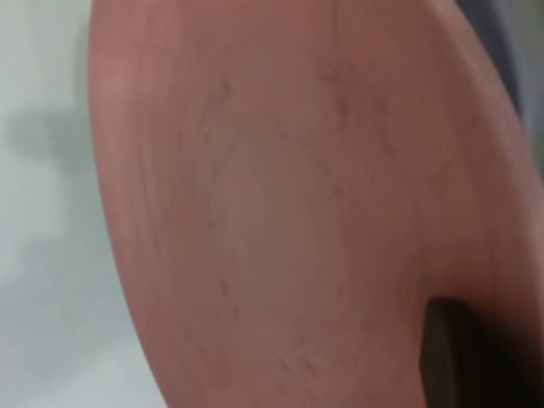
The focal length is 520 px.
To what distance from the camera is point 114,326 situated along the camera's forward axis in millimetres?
360

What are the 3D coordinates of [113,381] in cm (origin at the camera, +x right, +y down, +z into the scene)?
(-10.8, 12.1, 36.6)

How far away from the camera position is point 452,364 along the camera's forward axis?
3.76 inches

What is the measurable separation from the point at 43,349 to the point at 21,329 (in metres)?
0.020

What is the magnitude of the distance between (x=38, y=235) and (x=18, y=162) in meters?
0.047

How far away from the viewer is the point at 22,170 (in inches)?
12.65

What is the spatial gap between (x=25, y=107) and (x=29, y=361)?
0.163 meters

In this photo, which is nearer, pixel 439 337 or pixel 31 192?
pixel 439 337

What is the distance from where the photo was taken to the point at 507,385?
8.8cm

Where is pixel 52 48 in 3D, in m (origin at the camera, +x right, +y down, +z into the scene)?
(-0.131, -0.098, 0.319)

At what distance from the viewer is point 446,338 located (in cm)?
10.4

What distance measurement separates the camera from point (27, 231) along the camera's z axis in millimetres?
328

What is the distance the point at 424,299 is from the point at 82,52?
0.280 meters

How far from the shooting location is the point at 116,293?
1.175ft

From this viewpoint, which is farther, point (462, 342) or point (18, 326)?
point (18, 326)

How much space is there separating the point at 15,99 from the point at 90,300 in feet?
0.450

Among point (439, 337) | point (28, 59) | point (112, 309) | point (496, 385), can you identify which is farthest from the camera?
point (112, 309)

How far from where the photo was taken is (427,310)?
0.123 meters

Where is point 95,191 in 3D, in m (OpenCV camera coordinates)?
(-0.113, -0.011, 0.342)

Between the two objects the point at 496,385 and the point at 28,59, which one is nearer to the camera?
the point at 496,385

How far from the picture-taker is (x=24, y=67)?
1.030 ft

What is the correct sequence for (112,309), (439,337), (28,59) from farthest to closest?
1. (112,309)
2. (28,59)
3. (439,337)

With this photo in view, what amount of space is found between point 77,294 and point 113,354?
0.169ft
